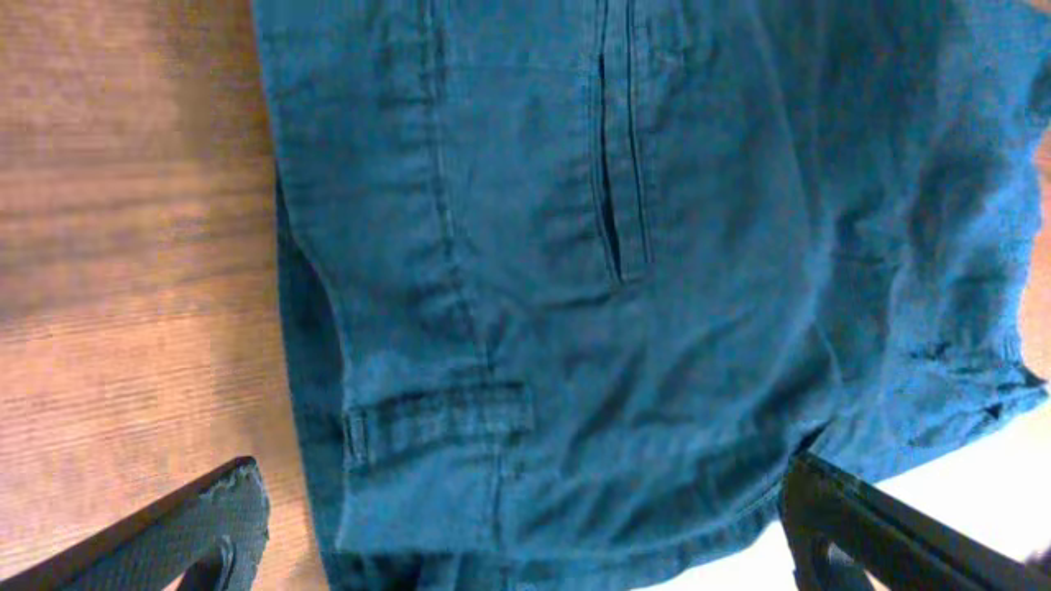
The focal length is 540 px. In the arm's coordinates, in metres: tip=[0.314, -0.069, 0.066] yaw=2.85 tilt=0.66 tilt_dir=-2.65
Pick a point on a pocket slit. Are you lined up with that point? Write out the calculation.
Pocket slit: pixel (621, 181)
Going straight down, the gripper lands at: (414, 412)
Gap right in the picture ≈ 0.068 m
Gap up in the picture ≈ 0.073 m
Picture right, in the arm's axes = (cos(yaw), sin(yaw)) = (cos(2.85), sin(2.85)) = (-0.958, 0.287)
Picture up, in the arm's axes = (-sin(yaw), cos(yaw)) = (-0.287, -0.958)
Move = gap right × picture right + gap up × picture up = 0.068 × (-0.958, 0.287) + 0.073 × (-0.287, -0.958) = (-0.086, -0.050) m
New position = tip + move = (0.314, -0.069) + (-0.086, -0.050) = (0.228, -0.119) m
Length of the move = √((-0.086)² + (-0.050)²) = 0.099 m
Lined up (within 0.02 m)? 0.099 ≥ 0.02, so no
